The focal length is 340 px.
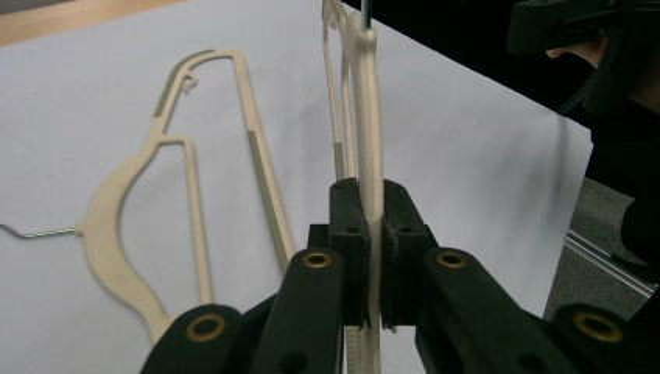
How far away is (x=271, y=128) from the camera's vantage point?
12.13 inches

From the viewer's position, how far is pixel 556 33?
17.0cm

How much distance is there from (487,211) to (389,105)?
0.15m

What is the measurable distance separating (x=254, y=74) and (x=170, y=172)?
0.496 ft

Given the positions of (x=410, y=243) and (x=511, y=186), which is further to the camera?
(x=511, y=186)

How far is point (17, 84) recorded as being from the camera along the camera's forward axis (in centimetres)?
28.3

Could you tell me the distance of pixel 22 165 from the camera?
9.34 inches

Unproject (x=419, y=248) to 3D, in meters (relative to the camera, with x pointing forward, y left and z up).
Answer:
(0.079, -0.021, -0.014)

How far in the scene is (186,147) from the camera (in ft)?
0.89

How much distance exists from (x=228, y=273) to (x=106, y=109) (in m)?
0.19

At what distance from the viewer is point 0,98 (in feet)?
0.89

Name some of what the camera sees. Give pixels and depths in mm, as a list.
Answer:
- white sheet [154, 228]: 227 mm

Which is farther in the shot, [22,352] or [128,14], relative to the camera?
[128,14]

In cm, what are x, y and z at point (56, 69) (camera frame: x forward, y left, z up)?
(30.3, 24.8, 10.7)

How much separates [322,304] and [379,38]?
0.46 metres

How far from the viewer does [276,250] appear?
0.762 ft

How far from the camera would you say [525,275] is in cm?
25.8

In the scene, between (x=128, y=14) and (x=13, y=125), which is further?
(x=128, y=14)
